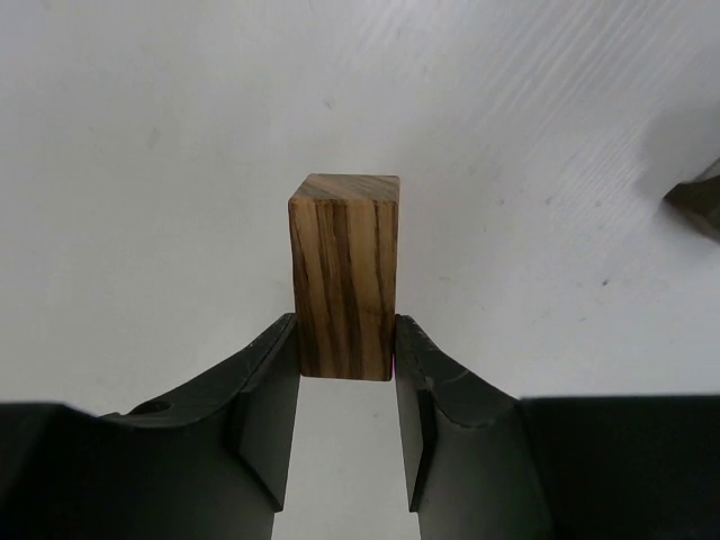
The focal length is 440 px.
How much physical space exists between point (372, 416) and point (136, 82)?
7.72 inches

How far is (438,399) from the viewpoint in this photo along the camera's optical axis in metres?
0.08

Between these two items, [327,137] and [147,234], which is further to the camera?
[147,234]

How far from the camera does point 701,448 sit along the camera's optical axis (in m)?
0.03

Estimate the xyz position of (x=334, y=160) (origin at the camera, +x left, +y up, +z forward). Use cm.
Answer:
(1.2, 4.9, 18.7)

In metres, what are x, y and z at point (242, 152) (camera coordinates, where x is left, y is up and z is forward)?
(0.052, 0.054, 0.190)

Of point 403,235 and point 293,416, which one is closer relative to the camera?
point 293,416

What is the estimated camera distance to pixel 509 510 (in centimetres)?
4.2

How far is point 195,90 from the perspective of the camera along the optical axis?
0.18 metres

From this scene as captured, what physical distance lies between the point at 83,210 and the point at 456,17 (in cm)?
18.6

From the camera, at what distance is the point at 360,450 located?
0.827ft

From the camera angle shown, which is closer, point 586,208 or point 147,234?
point 586,208

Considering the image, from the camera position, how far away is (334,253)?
124 mm

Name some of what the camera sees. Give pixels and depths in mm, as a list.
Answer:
- block [344,280]: 127 mm

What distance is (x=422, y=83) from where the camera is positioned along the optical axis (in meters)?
0.17

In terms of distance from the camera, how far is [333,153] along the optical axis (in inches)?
7.33

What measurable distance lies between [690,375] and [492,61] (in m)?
0.18

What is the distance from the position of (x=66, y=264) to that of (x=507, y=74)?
0.738ft
